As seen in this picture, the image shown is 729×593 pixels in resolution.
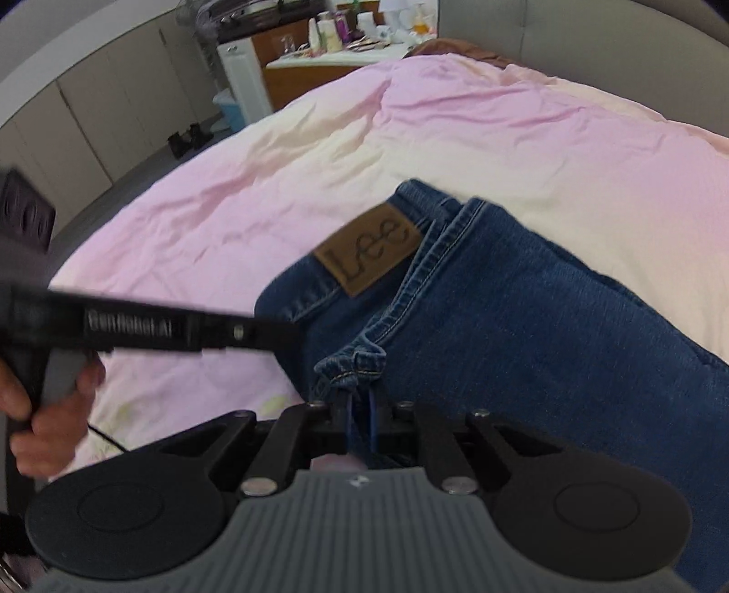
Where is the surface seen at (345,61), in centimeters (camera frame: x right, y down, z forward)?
(-6.1, -71.0, 80.4)

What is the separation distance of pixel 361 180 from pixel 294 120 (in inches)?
6.83

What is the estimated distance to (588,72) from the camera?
0.468 meters

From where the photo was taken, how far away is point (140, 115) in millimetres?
1739

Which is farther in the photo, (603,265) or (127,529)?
(603,265)

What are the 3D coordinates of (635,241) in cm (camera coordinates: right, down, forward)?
(23.4, -5.5, 22.2)

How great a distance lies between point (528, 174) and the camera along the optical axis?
11.66 inches

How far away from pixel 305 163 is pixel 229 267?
0.176 meters

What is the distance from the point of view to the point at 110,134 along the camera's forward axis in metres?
1.662

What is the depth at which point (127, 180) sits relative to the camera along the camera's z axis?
192.5 centimetres

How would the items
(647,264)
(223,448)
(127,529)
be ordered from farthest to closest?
(647,264) → (223,448) → (127,529)

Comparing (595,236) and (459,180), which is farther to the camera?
(459,180)

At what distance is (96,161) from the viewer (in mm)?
1701

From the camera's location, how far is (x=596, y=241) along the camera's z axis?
0.762ft

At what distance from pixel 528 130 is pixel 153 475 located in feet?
1.490

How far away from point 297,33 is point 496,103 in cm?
112.9

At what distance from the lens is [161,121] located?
187.1 cm

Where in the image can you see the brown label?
(369, 249)
